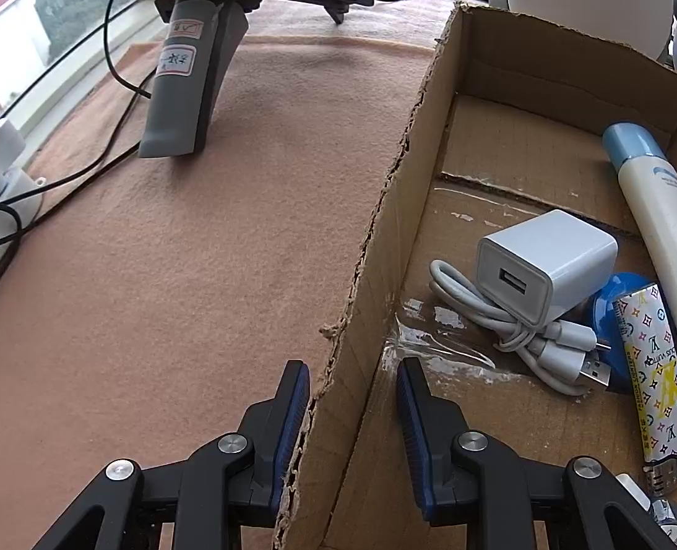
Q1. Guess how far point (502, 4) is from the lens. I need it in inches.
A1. 9.6 in.

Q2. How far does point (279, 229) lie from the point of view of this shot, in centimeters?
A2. 17.0 cm.

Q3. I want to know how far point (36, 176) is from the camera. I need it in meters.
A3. 0.212 m.

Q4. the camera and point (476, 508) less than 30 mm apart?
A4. No.

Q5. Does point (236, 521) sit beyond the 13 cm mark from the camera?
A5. No.

